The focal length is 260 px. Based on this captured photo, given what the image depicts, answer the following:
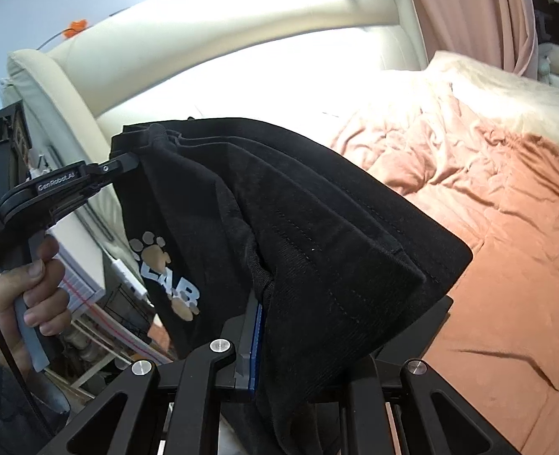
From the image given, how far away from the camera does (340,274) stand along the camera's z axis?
0.08 metres

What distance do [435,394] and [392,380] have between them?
0.01 m

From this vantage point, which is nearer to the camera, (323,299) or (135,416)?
(135,416)

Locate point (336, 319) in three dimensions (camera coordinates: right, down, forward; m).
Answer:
(0.017, 0.028, 0.077)

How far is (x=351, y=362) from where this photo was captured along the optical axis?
6.8 cm

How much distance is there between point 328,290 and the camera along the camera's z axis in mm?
82

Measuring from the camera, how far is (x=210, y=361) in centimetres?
7.3

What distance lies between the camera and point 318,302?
8.2 centimetres

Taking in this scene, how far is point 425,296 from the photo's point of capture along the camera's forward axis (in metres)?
0.08

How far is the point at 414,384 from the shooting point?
0.06 meters

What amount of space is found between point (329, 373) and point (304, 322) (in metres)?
0.02

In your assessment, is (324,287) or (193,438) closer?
(193,438)

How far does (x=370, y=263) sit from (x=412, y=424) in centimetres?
5.1

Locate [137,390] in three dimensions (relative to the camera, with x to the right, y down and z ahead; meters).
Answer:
(-0.039, 0.044, 0.055)

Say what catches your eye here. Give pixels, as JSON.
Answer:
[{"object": "black garment", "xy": [302, 232]}]

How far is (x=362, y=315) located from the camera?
0.240ft
